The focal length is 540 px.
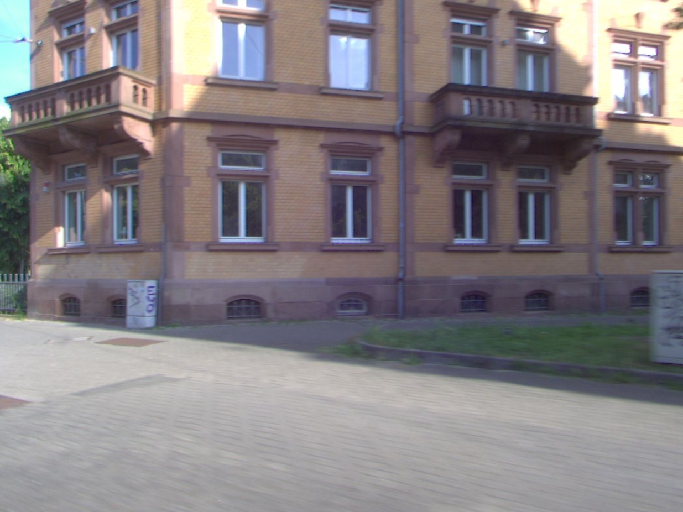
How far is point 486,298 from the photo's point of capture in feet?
47.4

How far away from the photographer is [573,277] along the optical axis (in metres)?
15.1

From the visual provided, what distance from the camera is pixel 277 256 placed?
42.6ft

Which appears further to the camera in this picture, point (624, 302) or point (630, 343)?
point (624, 302)

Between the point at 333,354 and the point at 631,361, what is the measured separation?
3.97 meters

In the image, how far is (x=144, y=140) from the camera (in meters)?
12.3

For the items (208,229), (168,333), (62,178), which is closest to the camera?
(168,333)

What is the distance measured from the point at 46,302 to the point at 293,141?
7927mm

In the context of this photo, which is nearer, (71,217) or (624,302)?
(71,217)

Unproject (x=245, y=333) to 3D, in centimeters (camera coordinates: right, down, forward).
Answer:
(-193, 148, 1084)

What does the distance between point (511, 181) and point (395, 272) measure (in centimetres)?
407

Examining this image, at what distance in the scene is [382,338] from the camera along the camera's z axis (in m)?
8.04

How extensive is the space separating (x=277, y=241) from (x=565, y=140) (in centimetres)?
833

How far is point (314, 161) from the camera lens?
1328cm

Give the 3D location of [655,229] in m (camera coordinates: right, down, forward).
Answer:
(9.48, -0.77, 16.53)

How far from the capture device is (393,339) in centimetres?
843

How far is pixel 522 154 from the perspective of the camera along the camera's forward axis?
14.4 metres

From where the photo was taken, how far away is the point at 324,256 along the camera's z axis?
43.6 ft

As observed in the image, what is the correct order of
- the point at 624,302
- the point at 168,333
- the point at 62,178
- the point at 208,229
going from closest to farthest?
1. the point at 168,333
2. the point at 208,229
3. the point at 62,178
4. the point at 624,302

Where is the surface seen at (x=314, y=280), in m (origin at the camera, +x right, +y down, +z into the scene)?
(-0.67, 0.57, 13.16)

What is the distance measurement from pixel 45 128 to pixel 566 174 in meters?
13.6

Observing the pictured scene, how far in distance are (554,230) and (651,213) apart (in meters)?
4.60

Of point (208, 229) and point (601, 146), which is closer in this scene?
point (208, 229)
